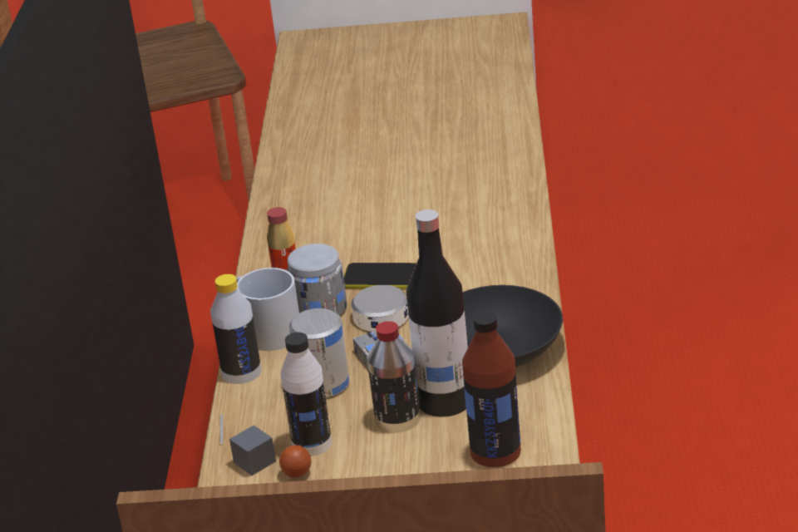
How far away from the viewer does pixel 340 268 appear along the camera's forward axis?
8.478ft

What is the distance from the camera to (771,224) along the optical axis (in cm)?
419.7

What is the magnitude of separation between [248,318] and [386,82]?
0.96 metres

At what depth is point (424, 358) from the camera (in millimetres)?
2333

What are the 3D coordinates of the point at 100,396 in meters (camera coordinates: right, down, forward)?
(-0.529, 0.232, 3.049)

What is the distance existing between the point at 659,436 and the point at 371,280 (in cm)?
108.5

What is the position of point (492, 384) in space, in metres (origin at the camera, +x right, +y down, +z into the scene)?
(0.120, 0.151, 2.202)

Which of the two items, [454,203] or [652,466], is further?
[652,466]

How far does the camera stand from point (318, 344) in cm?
238.6

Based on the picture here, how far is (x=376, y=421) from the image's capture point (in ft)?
7.77

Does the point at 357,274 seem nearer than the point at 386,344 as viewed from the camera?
No

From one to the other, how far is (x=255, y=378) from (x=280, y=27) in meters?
1.23

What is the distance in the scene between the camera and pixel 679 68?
496.9 cm

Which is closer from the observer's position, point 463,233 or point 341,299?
point 341,299

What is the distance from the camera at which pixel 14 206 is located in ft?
8.52

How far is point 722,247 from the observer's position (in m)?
4.13

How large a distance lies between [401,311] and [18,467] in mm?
607
